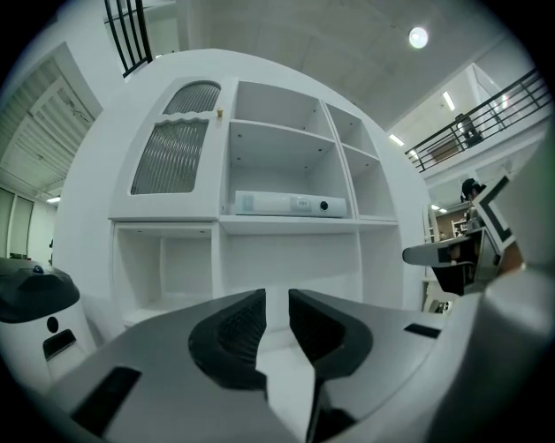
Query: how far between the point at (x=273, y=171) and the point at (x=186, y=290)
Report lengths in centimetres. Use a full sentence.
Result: The Euclidean distance from the point at (x=273, y=171) to the point at (x=186, y=290) measures 64.5 centimetres.
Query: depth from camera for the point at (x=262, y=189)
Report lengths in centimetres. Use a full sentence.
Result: By my estimate, the point at (x=262, y=189) is 59.2 centimetres from the camera.
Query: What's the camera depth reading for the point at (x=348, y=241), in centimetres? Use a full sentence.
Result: The distance from the camera to the point at (x=348, y=241) is 67.6 centimetres.
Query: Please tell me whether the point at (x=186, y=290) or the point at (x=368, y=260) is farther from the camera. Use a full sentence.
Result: Between the point at (x=186, y=290) and the point at (x=368, y=260), the one lying at greater depth is the point at (x=368, y=260).
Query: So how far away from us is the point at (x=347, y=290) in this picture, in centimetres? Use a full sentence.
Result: By my estimate, the point at (x=347, y=290) is 61.3 centimetres from the camera.
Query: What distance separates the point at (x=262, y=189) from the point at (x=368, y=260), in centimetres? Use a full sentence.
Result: The direct distance between the point at (x=262, y=189) and the point at (x=368, y=260) works out to 67.2 centimetres.
